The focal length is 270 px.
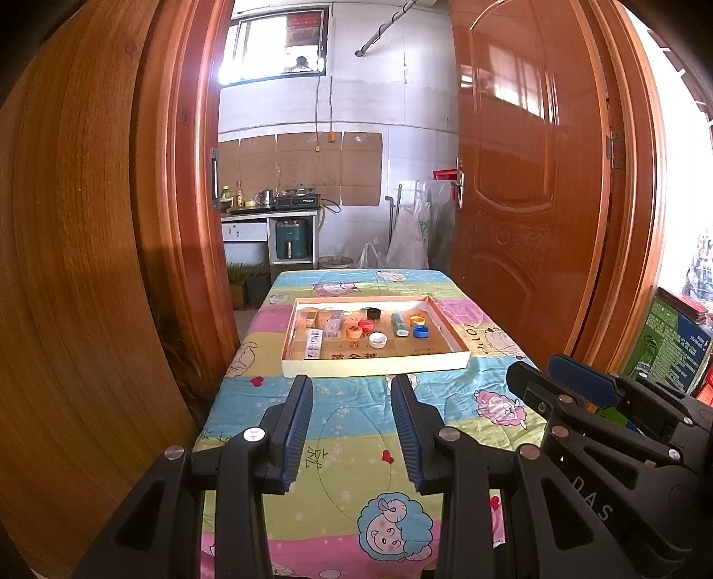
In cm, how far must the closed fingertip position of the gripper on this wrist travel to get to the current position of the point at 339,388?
26.9

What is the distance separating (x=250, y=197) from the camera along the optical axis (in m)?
2.115

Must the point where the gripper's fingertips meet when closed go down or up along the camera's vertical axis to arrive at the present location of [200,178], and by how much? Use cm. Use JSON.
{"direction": "up", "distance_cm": 21.9}

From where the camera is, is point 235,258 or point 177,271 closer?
point 177,271

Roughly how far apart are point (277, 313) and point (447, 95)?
253.7 cm

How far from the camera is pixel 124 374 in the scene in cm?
18.3

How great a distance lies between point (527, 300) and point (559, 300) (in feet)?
0.490

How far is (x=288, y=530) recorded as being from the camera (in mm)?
192

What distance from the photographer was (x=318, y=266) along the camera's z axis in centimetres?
212.6

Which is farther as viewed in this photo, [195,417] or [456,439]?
[195,417]

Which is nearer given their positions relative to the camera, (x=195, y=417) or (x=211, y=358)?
(x=195, y=417)

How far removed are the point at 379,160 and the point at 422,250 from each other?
1013 mm

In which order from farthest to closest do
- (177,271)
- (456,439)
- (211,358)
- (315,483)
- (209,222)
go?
(211,358)
(209,222)
(177,271)
(315,483)
(456,439)

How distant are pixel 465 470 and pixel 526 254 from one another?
89.4 cm

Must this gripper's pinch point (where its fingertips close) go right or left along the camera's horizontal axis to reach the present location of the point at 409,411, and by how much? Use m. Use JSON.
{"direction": "right", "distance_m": 0.020}

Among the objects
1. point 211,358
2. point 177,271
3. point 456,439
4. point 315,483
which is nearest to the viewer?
point 456,439

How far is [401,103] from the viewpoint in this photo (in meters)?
1.851

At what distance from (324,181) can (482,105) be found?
1.562 m

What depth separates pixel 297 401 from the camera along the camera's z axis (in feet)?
0.326

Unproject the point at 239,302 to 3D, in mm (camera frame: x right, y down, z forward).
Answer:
(-901, -70, 2017)

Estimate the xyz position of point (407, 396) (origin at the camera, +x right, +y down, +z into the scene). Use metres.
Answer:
(0.021, 0.033, 0.101)

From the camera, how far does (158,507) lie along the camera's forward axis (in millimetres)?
46

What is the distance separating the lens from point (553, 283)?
635 mm

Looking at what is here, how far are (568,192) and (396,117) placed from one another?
1.961 meters

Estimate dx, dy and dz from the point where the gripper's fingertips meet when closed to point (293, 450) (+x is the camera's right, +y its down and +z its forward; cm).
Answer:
(-2.0, 1.2, -4.9)

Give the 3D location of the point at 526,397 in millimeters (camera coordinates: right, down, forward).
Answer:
(87, 43, 114)

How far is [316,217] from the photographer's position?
181.2 centimetres
